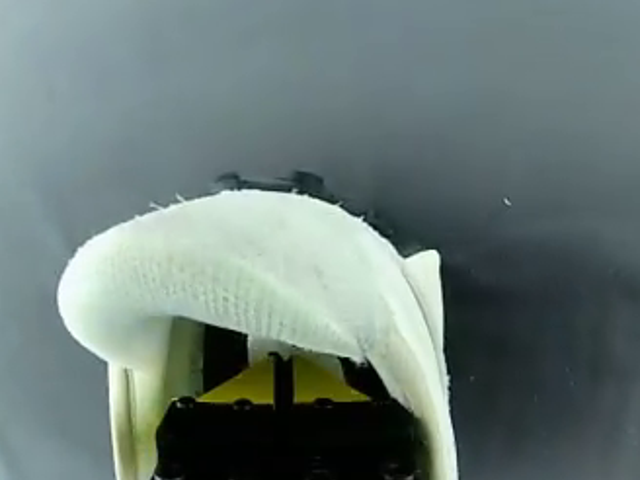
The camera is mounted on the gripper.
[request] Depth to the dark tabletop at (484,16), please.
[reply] 0.155 m
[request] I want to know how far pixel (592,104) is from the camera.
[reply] 0.146 m
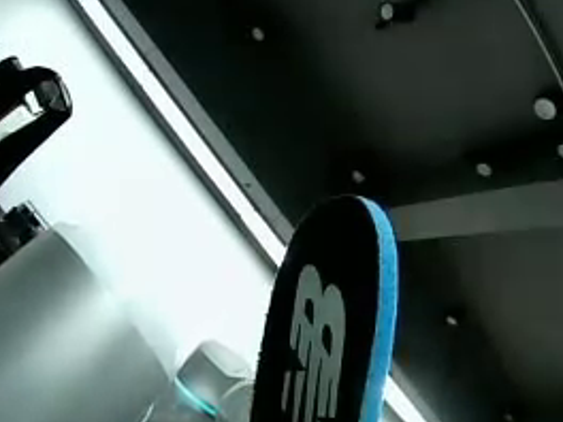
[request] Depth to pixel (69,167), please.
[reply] 2.872 m
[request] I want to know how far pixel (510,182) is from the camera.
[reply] 2.069 m
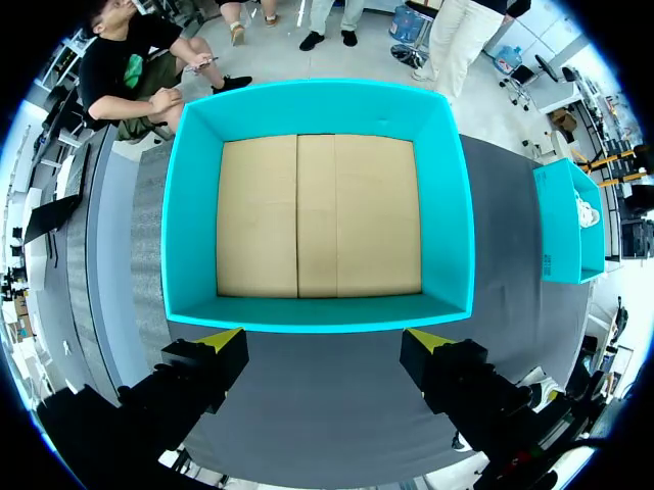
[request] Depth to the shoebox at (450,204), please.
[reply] 0.249 m
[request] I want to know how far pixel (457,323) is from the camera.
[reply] 0.348 m
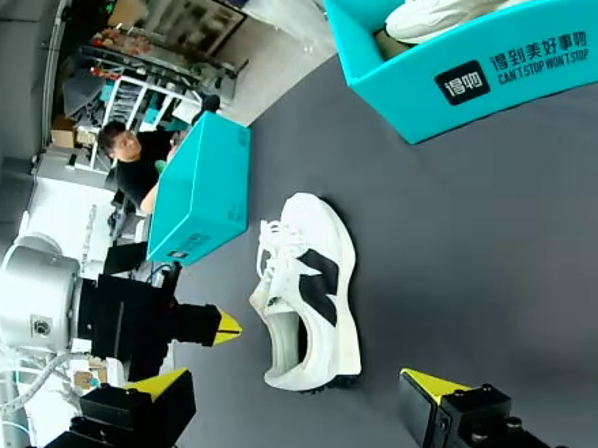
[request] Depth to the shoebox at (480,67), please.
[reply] 0.224 m
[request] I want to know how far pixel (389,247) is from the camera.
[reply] 0.357 m
